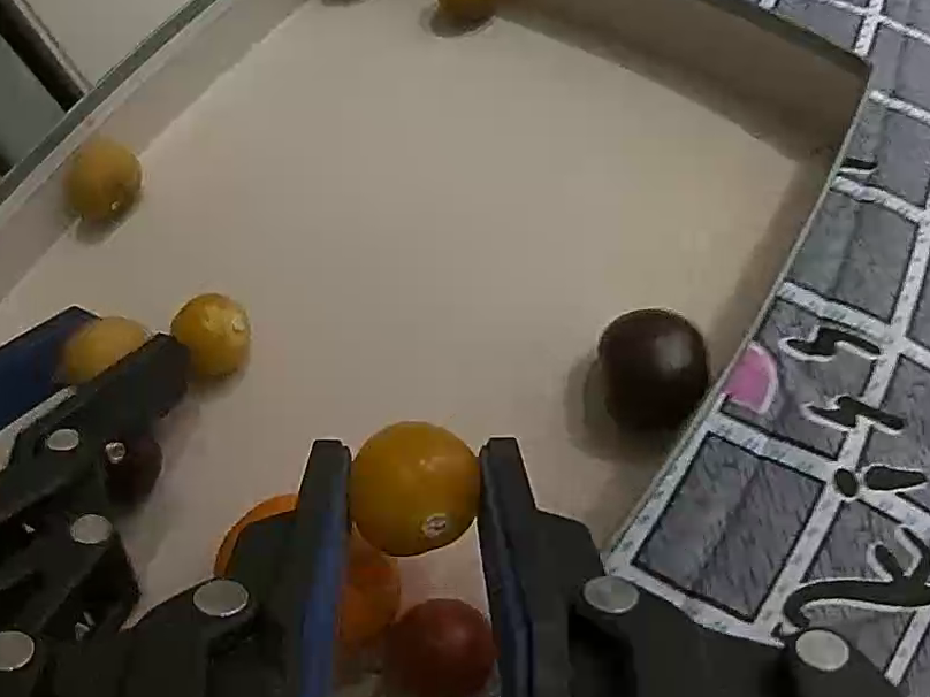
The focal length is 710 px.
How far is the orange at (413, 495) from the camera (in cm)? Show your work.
True size ≈ 2.2 cm
Opposite edges: (413, 421), (413, 557)
Size in the image = 557 - 421 = 136 px
Depth = focal length · true size / size in the image = 710 · 2.2 / 136 = 11.5 cm
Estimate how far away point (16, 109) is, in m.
0.83
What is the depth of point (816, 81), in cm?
17.1
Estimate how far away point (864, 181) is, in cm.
17.7
